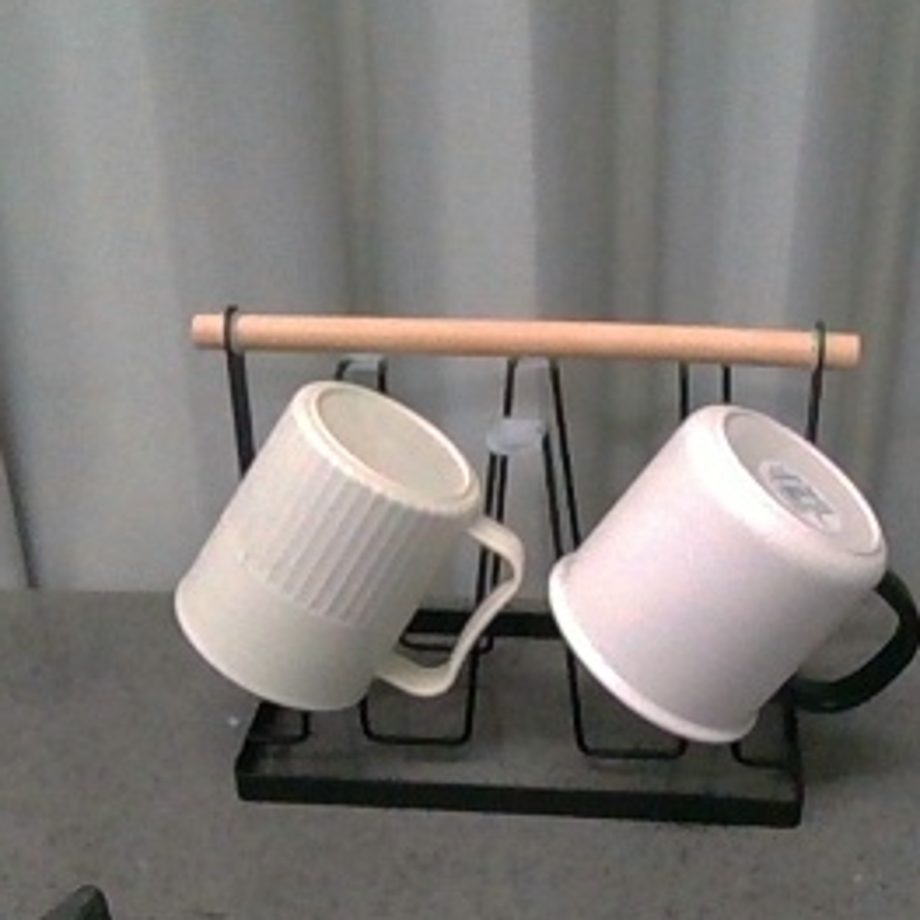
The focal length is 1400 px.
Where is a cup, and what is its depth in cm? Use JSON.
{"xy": [736, 557], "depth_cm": 45.2}
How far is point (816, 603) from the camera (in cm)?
46.3
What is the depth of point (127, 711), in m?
0.611
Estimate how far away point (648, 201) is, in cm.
63.8
